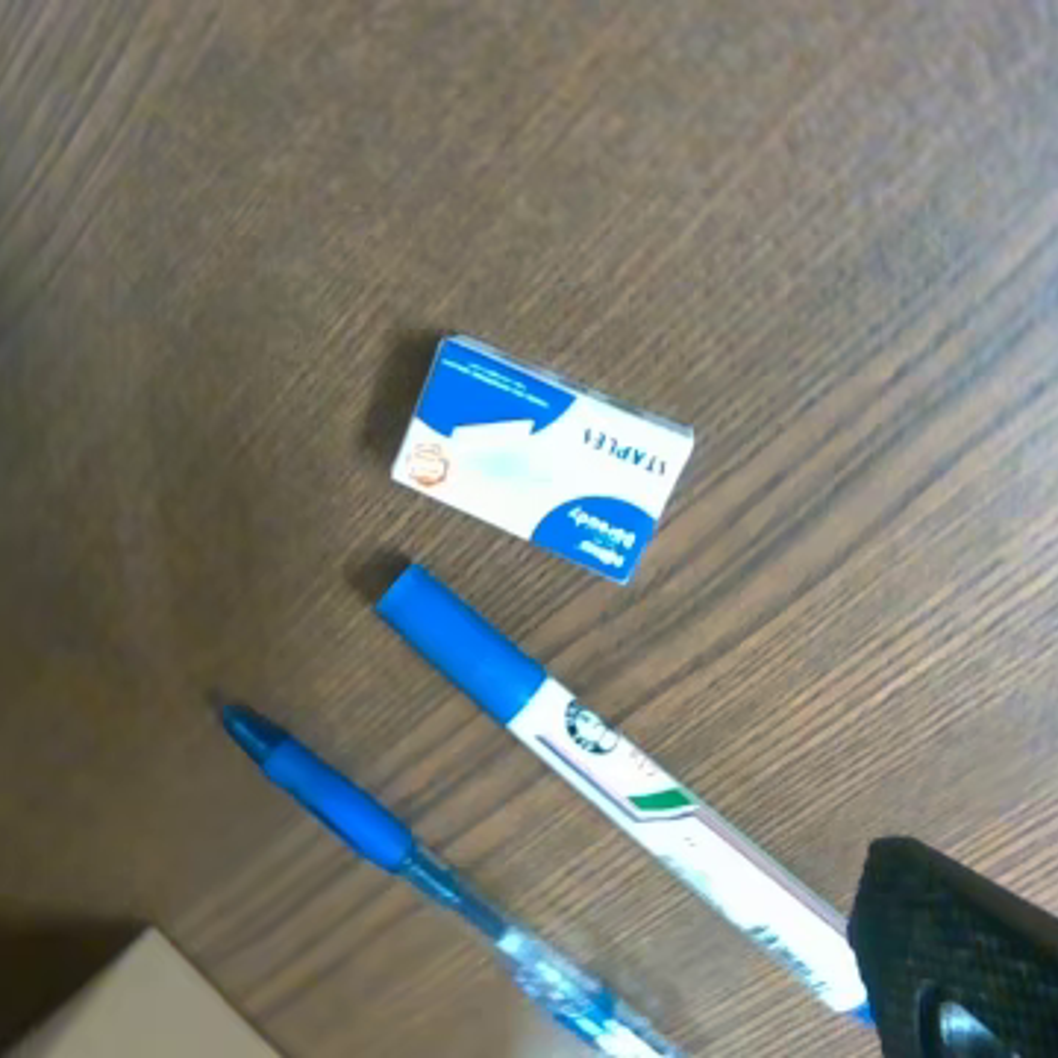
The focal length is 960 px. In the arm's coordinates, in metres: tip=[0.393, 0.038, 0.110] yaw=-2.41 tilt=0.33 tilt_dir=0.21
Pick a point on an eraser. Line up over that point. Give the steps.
Eraser: at (551, 459)
Spot straight below the gripper: (564, 550)
Offset right in the image ~ -0.001 m
Offset up in the image ~ 0.023 m
Image right, in the arm's axes = (cos(yaw), sin(yaw)) = (cos(-2.41), sin(-2.41)) = (-0.744, -0.668)
Image up, in the arm's axes = (-sin(yaw), cos(yaw)) = (0.668, -0.744)
Move = offset right * image right + offset up * image up = -0.001 * (-0.744, -0.668) + 0.023 * (0.668, -0.744) = (0.016, -0.016) m
New position = tip + move = (0.393, 0.038) + (0.016, -0.016) = (0.409, 0.022) m
Distance to move = sqrt(0.016**2 + (-0.016)**2) = 0.023 m
Lined up to begin with (within 0.02 m)? 0.023 >= 0.02, so no
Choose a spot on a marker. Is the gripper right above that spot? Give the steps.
Marker: at (668, 821)
Spot straight below the gripper: (564, 550)
Offset right in the image ~ 0.026 m
Offset up in the image ~ -0.054 m
Image right, in the arm's axes = (cos(yaw), sin(yaw)) = (cos(-2.41), sin(-2.41)) = (-0.744, -0.668)
Image up, in the arm's axes = (-sin(yaw), cos(yaw)) = (0.668, -0.744)
Move = offset right * image right + offset up * image up = 0.026 * (-0.744, -0.668) + (-0.054) * (0.668, -0.744) = (-0.055, 0.023) m
New position = tip + move = (0.393, 0.038) + (-0.055, 0.023) = (0.338, 0.061) m
Distance to move = sqrt((-0.055)**2 + 0.023**2) = 0.060 m
Lined up (within 0.02 m)? 0.060 >= 0.02, so no
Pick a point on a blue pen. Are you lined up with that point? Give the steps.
Blue pen: at (565, 988)
Spot straight below the gripper: (564, 550)
Offset right in the image ~ 0.006 m
Offset up in the image ~ -0.107 m
Image right, in the arm's axes = (cos(yaw), sin(yaw)) = (cos(-2.41), sin(-2.41)) = (-0.744, -0.668)
Image up, in the arm's axes = (-sin(yaw), cos(yaw)) = (0.668, -0.744)
Move = offset right * image right + offset up * image up = 0.006 * (-0.744, -0.668) + (-0.107) * (0.668, -0.744) = (-0.076, 0.076) m
New position = tip + move = (0.393, 0.038) + (-0.076, 0.076) = (0.317, 0.114) m
Distance to move = sqrt((-0.076)**2 + 0.076**2) = 0.107 m
Lined up (within 0.02 m)? 0.107 >= 0.02, so no
